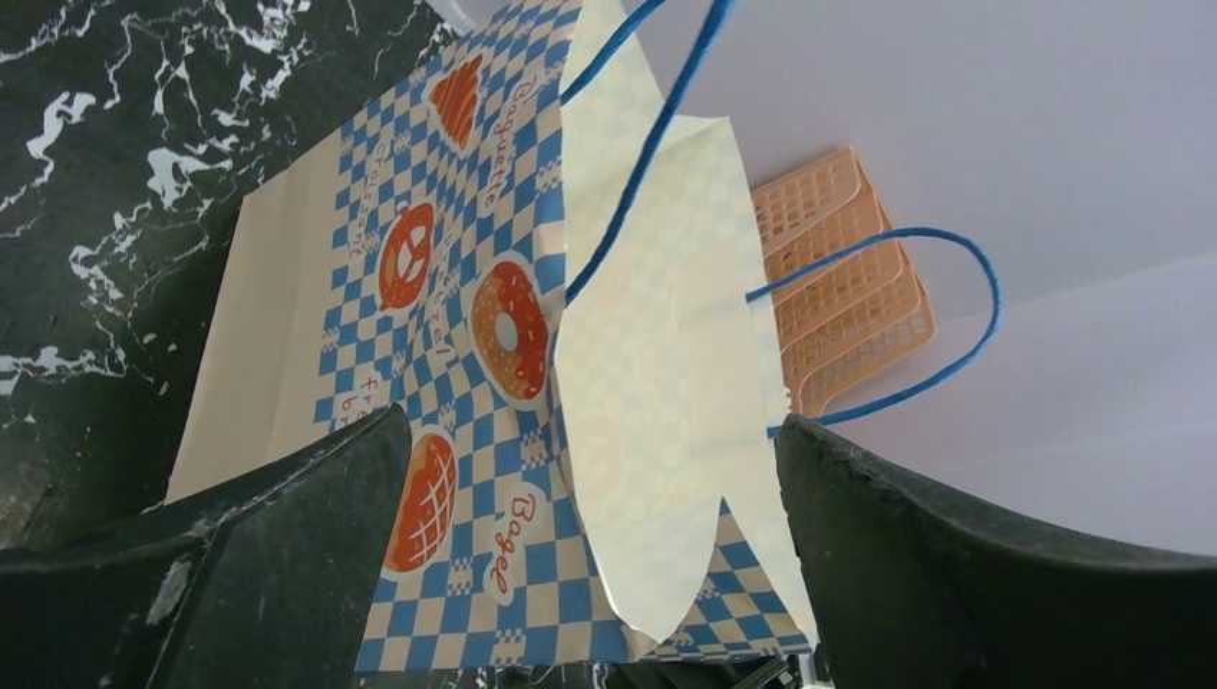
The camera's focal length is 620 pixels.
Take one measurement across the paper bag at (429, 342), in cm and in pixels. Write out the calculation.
Physical size ≈ 29.3 cm
Opposite edges: (204, 359), (771, 318)
Size in pixels = √((771 − 204)² + (359 − 318)²) = 568 px
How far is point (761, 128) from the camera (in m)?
0.743
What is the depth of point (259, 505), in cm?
8.8
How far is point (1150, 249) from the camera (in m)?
0.840
